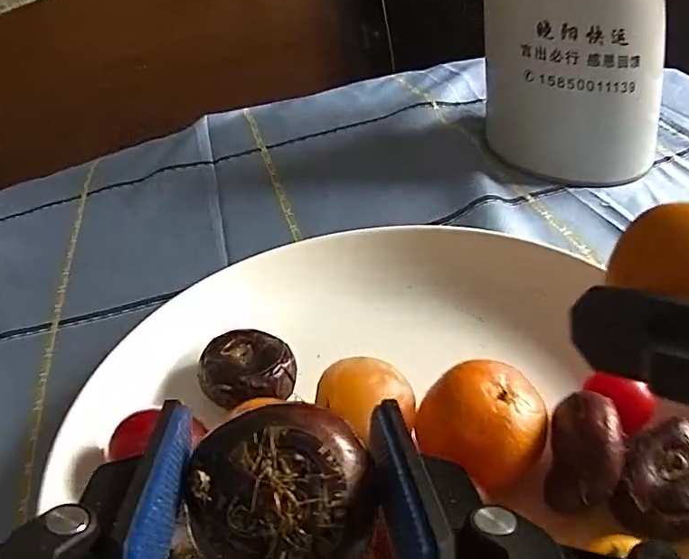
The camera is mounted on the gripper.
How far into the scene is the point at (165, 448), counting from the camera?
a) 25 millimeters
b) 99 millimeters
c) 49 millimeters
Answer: b) 99 millimeters
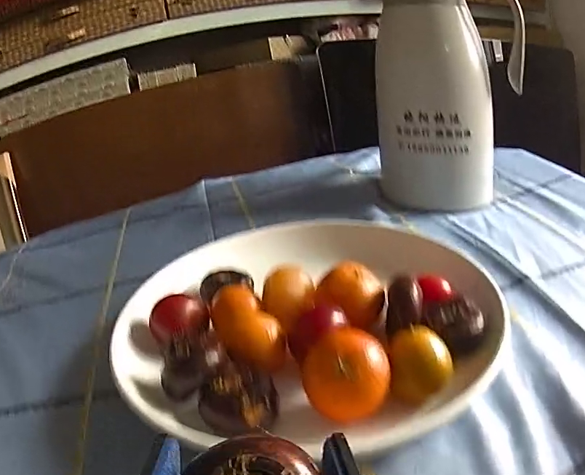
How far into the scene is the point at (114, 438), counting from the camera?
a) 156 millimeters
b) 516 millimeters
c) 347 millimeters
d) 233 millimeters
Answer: d) 233 millimeters
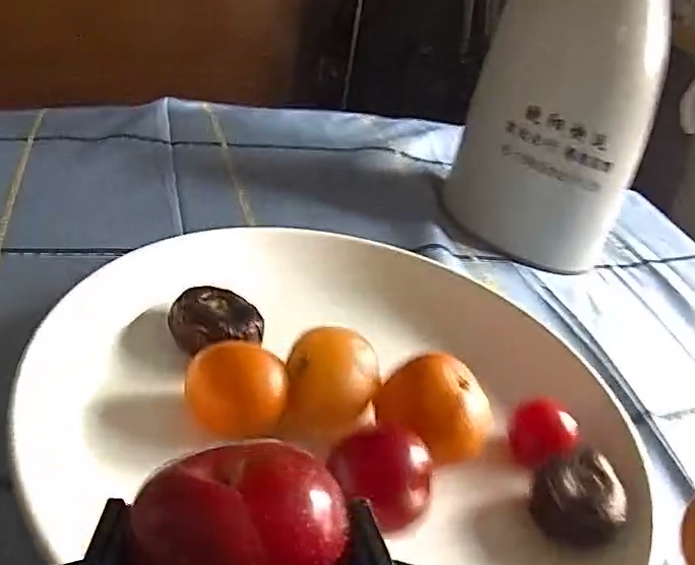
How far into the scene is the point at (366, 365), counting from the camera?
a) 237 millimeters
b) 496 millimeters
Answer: a) 237 millimeters
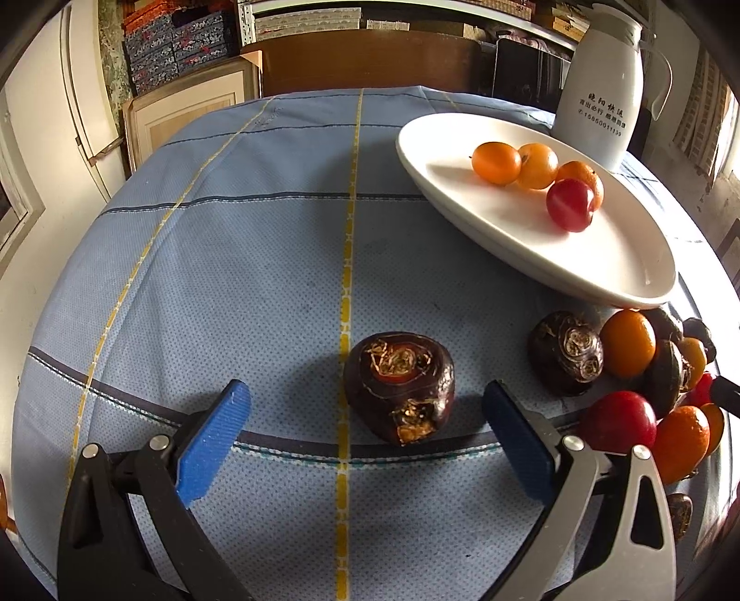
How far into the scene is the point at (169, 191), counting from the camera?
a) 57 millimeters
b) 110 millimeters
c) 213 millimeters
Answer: c) 213 millimeters
